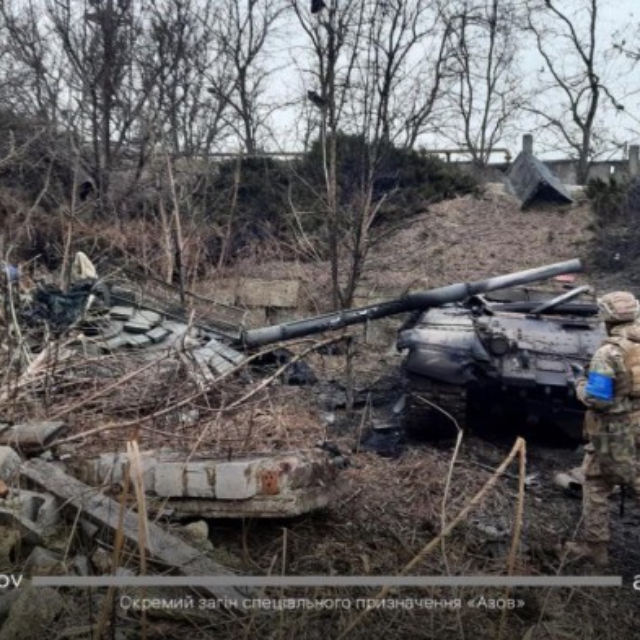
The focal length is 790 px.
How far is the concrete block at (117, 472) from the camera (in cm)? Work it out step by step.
Edges: (92, 467), (154, 472)
Real span ≈ 33.8 cm
Apparent span = √((154 − 92)² + (472 − 467)²) = 62 px
Depth = focal length × real span ÷ apparent span = 790 × 33.8 ÷ 62 = 430.7 cm
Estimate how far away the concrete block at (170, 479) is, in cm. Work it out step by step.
Edges: (169, 462), (169, 497)
Real span ≈ 18.6 cm
Apparent span = 497 − 462 = 35 px
Depth = focal length × real span ÷ apparent span = 790 × 18.6 ÷ 35 = 419.8 cm
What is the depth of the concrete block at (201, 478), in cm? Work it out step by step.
Edges: (199, 462), (199, 497)
Real span ≈ 18.9 cm
Apparent span = 497 − 462 = 35 px
Depth = focal length × real span ÷ apparent span = 790 × 18.9 ÷ 35 = 426.6 cm
